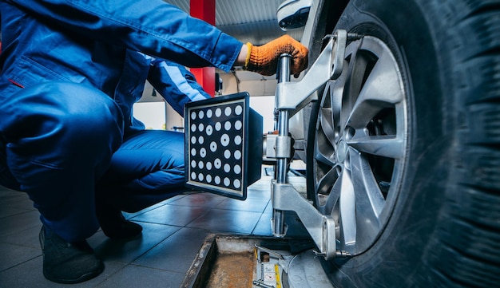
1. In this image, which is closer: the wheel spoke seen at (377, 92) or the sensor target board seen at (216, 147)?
The wheel spoke
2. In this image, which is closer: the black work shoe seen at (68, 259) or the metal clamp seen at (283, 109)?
The metal clamp
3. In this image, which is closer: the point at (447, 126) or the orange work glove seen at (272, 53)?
The point at (447, 126)
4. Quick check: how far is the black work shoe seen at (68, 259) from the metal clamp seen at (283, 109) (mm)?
658 mm
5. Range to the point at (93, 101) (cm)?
62.7 cm
